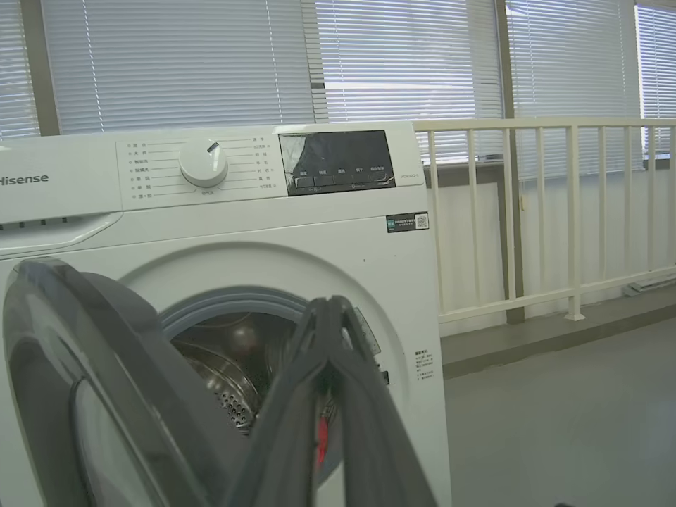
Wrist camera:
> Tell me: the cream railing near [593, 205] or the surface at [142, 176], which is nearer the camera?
surface at [142, 176]
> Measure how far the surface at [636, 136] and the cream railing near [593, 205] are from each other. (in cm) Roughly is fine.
39
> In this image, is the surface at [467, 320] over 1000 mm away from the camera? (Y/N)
Y
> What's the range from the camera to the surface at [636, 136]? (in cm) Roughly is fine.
150
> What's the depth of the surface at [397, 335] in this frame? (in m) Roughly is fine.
0.48
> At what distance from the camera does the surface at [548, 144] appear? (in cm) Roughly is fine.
140
